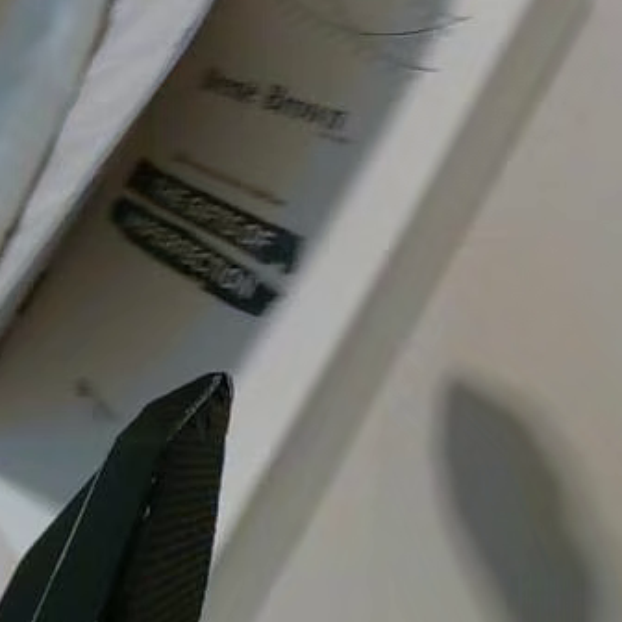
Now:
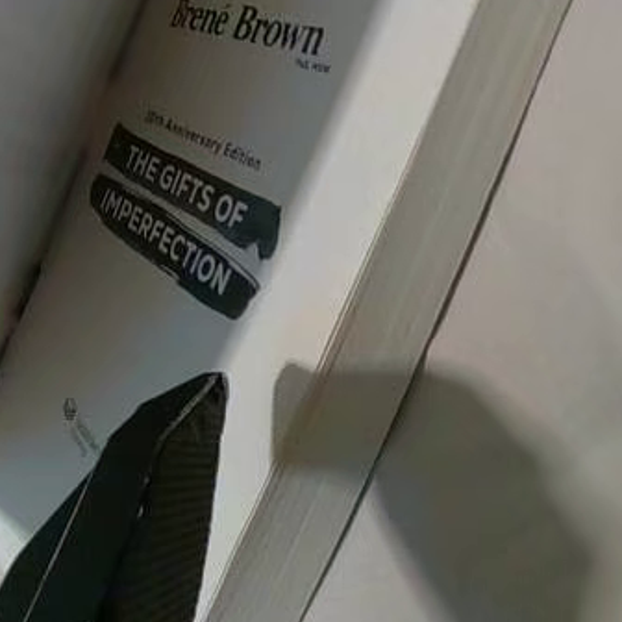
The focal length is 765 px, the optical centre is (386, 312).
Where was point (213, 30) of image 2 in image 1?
[244, 98]
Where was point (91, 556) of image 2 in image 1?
on the gripper
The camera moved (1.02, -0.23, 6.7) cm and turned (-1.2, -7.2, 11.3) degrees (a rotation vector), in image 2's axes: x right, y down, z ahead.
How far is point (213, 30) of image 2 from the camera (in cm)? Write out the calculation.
Match in image 1: (244, 98)
Lens distortion: small
With the camera's turn undone = (244, 98) rotated by (1.2, 7.2, -11.3) degrees = (301, 107)
Disparity in x = 301 - 213 = 88 px
Pixels from centre = 301 - 386 = -85 px
Depth = (focal length * move right - pixels from centre * move ahead) / disparity = (765 * 1.02 - (-85) * 6.7) / 88 = (780.3 - (-569.5)) / 88 = 1349.8 / 88 = 15.3 cm
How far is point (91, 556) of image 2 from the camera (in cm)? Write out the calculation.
Match in image 1: it moves with the camera, so can't triangulate
Depth: about 7.0 cm
